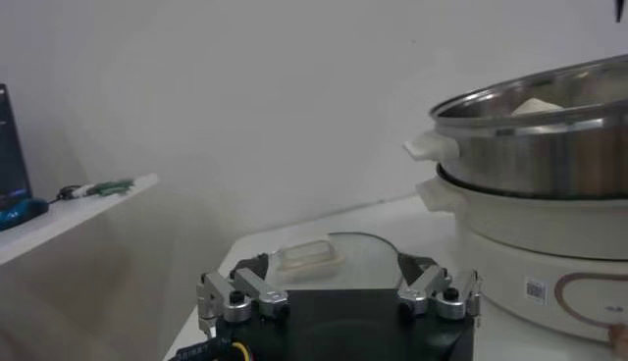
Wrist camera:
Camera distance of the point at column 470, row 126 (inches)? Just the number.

11.5

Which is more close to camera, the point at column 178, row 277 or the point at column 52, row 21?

point at column 52, row 21

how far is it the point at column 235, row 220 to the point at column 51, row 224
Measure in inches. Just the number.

15.1

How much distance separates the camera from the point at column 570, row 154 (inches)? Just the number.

9.4

